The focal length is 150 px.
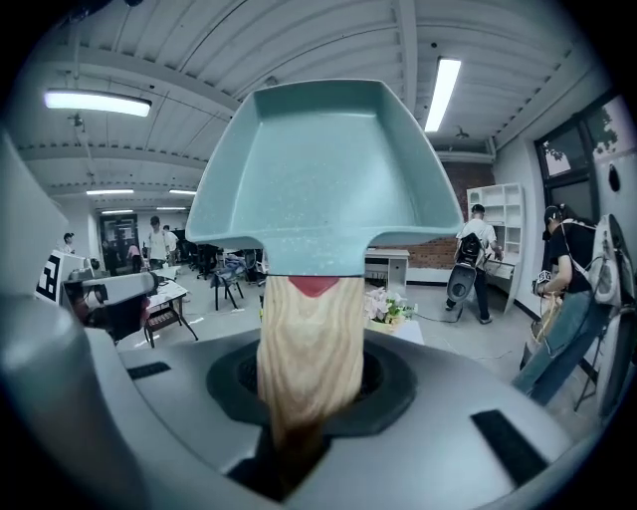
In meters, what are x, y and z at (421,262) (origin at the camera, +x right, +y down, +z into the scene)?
(2.224, 0.231, 2.798)

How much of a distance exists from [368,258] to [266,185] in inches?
129.83

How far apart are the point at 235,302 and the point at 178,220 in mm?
5954

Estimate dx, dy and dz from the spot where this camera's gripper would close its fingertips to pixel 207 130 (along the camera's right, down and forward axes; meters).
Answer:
(-1.726, -1.986, 1.616)

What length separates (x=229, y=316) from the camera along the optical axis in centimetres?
207.2

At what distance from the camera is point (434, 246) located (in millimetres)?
2628

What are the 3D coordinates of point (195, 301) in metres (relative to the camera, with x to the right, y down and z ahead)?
(-2.422, 1.007, 2.503)

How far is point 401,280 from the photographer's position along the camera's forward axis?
286.8 cm

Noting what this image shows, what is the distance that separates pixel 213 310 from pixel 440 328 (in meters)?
3.437

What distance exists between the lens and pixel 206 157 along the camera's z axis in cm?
251.3

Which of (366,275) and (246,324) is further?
(366,275)

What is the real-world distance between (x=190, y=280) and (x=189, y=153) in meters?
3.496

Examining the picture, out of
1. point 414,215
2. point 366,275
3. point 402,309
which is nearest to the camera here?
point 414,215

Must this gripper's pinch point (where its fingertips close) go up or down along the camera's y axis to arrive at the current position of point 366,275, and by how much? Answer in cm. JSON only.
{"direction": "down", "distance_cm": 48.6}

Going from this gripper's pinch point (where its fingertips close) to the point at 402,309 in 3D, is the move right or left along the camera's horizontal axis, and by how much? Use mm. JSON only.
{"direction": "right", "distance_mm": 351}

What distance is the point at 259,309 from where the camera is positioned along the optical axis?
7.590 feet

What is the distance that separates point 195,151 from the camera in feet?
7.172

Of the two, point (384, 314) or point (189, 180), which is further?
point (189, 180)

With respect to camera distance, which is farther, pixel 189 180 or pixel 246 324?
pixel 189 180

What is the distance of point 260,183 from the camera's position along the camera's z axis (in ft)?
0.445

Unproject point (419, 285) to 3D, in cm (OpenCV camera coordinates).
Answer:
(221.1, 72.2, 281.4)

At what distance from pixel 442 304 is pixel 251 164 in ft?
9.923

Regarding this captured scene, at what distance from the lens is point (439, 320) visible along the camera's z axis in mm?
1652

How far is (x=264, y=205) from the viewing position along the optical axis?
131 mm

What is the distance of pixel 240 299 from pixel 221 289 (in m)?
0.877

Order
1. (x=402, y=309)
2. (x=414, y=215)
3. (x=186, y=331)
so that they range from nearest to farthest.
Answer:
(x=414, y=215), (x=402, y=309), (x=186, y=331)

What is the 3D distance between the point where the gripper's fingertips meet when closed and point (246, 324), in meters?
2.247
